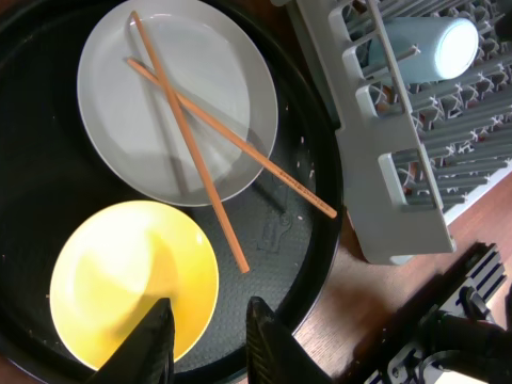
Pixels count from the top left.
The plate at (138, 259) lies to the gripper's left.
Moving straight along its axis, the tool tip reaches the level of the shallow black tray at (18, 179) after 163 mm.
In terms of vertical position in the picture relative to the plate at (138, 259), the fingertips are further down.
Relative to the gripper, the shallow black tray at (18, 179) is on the left.
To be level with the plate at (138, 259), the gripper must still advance 163 mm.
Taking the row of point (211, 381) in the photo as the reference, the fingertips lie above it.
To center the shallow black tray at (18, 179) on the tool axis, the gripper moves 144 mm left and 32 mm down.
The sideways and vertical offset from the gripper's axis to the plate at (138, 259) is 62 mm left and 104 mm down.
